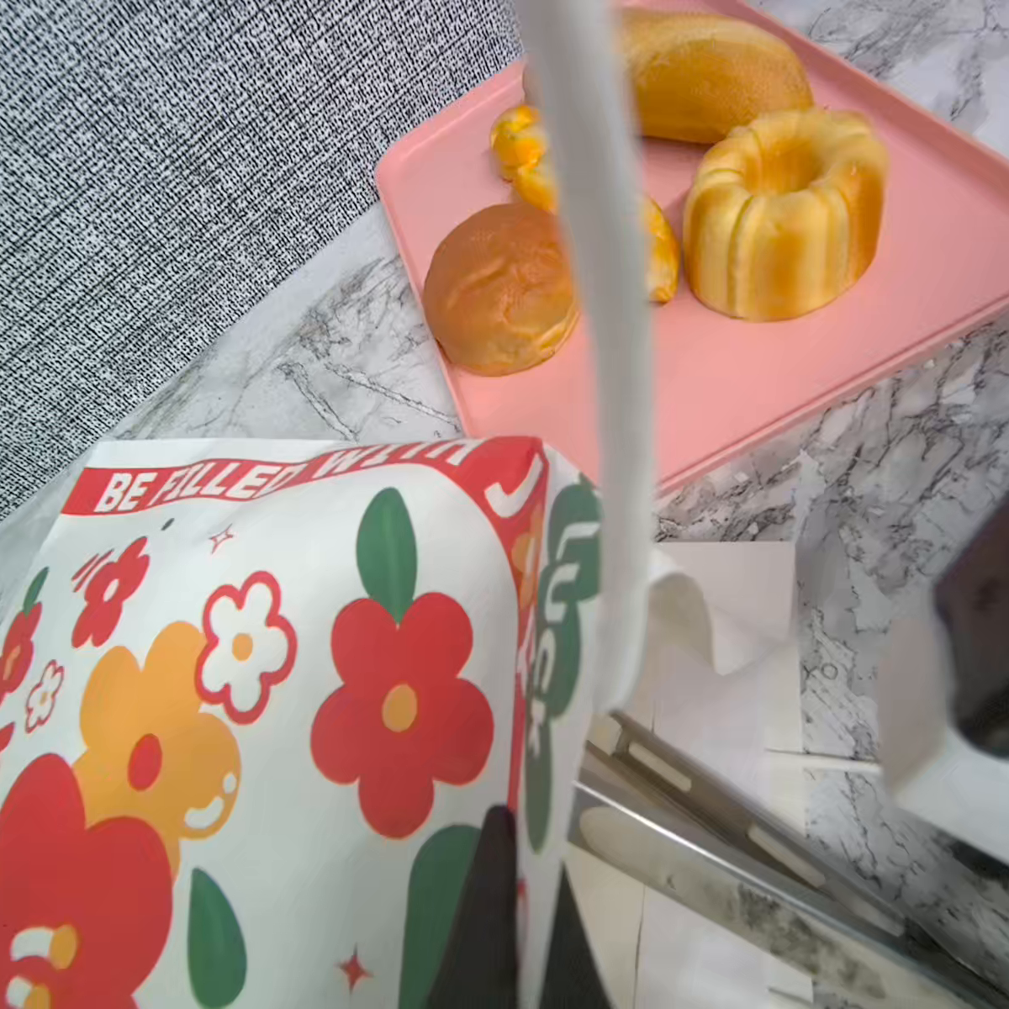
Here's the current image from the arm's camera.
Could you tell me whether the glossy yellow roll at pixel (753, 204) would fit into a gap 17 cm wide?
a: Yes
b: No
a
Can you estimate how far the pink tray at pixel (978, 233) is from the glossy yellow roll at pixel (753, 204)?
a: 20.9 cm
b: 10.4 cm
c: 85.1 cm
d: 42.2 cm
b
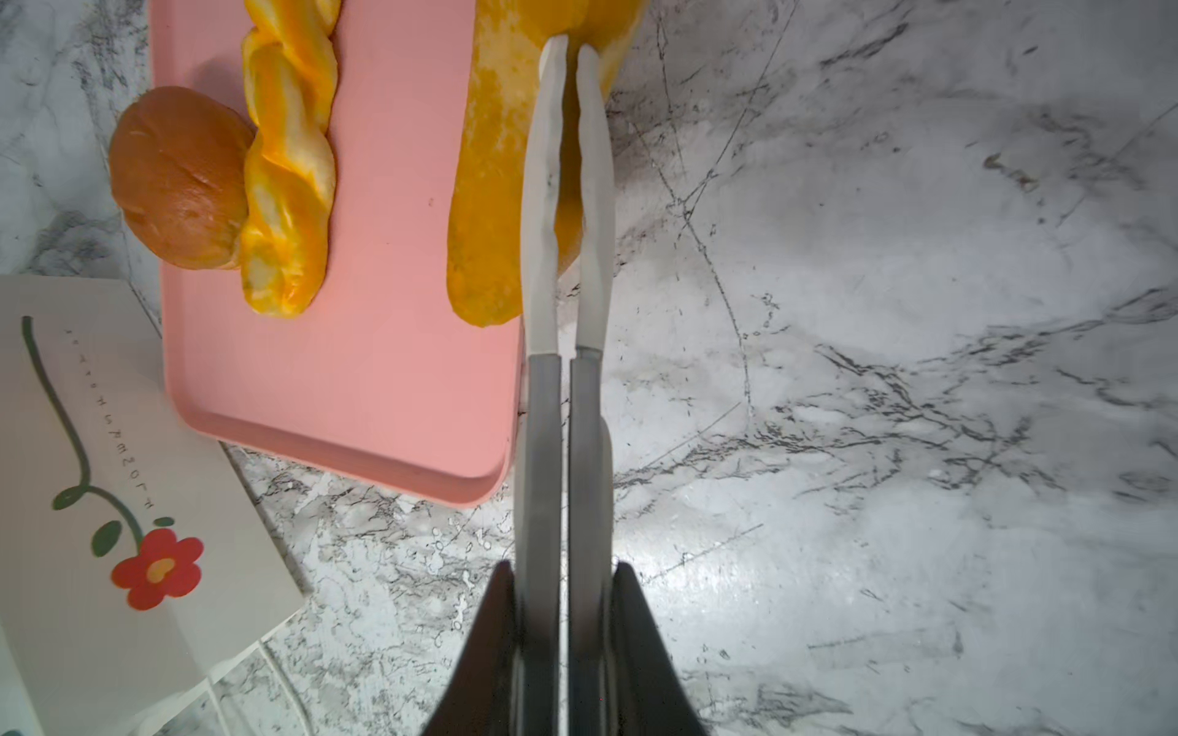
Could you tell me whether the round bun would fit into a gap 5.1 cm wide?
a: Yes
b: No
b
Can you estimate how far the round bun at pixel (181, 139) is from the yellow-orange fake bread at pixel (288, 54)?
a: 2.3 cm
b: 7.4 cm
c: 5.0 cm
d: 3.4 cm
b
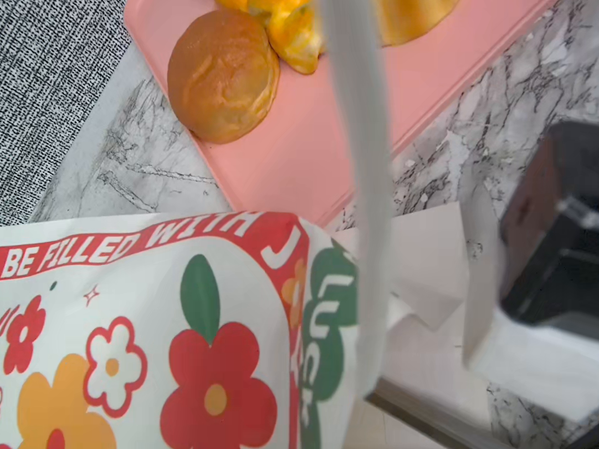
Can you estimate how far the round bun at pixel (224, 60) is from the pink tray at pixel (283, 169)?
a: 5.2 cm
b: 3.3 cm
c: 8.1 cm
c
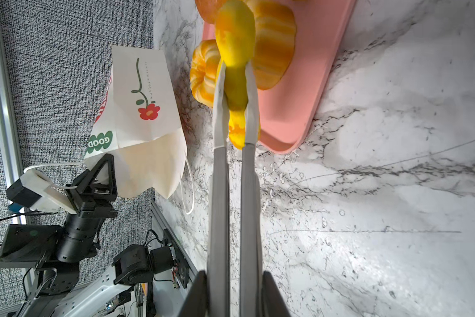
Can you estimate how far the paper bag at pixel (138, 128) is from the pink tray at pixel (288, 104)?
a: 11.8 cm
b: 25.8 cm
b
